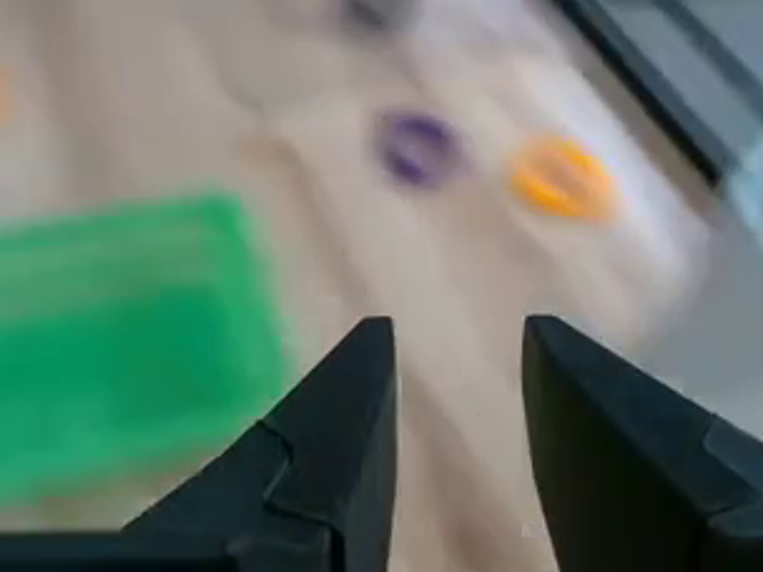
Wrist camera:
Q1. If the green basket seen at (86, 349) were pushed sideways toward the image's nearest edge, would it go right or left?
A1. Left

Q2. From one position equally far from both, which of the green basket seen at (86, 349) or the purple keychain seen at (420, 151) would still fit entirely in the frame at a tighter zoom?
A2. The purple keychain

Q3. Suppose a drawer is sized exactly for the green basket seen at (86, 349). Could the purple keychain go in it?
A3. Yes

